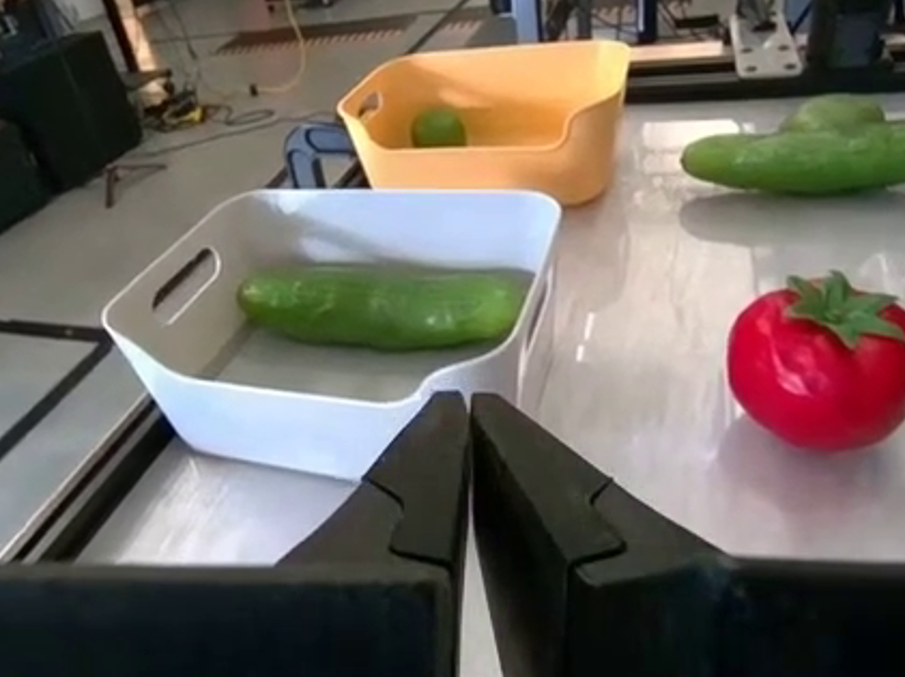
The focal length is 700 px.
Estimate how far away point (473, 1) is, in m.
4.81
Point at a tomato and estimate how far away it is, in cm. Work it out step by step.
Location: (826, 344)
Opposite edges: (825, 280), (825, 450)
Size in pixels = 450 − 280 = 170 px
Real size ≈ 6.6 cm
Distance = focal length × real size ÷ size in pixels = 700 × 6.6 ÷ 170 = 27.2 cm
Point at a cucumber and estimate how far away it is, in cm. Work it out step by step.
Location: (396, 310)
Opposite edges: (382, 269), (382, 349)
Size in pixels = 349 − 269 = 80 px
Real size ≈ 4.3 cm
Distance = focal length × real size ÷ size in pixels = 700 × 4.3 ÷ 80 = 37.6 cm
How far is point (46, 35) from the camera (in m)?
3.47
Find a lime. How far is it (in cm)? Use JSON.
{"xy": [439, 130], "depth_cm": 58.8}
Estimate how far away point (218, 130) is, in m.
3.62
